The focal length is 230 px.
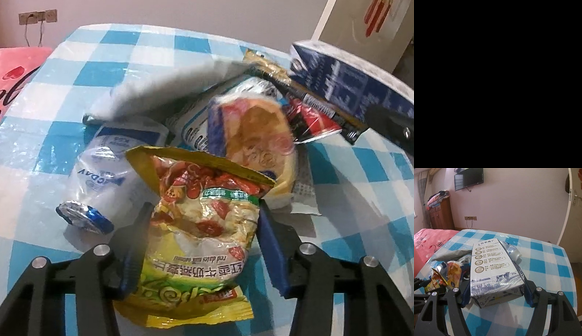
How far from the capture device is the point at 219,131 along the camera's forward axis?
0.443 feet

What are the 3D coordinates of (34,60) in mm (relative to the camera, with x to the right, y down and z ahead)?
(-412, -243, 367)

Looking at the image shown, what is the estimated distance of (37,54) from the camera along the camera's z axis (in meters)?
0.385

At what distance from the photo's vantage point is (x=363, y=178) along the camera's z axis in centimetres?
22.2

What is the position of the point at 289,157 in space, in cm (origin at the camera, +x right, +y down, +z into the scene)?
(5.5, -0.6, 14.3)

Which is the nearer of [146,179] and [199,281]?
[199,281]

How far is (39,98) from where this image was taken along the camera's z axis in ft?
0.573

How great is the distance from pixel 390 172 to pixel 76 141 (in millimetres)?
389

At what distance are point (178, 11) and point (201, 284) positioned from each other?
1392 millimetres

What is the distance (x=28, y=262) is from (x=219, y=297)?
0.119 meters

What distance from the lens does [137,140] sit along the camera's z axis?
0.486 ft

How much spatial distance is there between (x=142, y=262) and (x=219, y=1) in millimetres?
1384

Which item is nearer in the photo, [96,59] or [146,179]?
[146,179]

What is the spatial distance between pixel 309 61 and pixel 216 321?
6.65 inches

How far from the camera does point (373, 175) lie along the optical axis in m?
0.232

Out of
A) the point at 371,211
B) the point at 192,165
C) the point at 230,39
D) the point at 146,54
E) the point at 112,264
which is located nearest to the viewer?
the point at 112,264

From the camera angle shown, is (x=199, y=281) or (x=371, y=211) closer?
(x=199, y=281)

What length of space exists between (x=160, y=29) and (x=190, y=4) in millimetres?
1011

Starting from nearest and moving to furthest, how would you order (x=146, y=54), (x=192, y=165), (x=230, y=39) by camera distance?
(x=192, y=165)
(x=146, y=54)
(x=230, y=39)

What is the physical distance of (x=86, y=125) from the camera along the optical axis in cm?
17.3

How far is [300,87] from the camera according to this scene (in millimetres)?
151

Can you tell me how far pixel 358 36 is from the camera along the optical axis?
2.882ft

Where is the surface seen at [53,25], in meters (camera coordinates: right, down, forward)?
(-1.018, -0.914, 0.993)
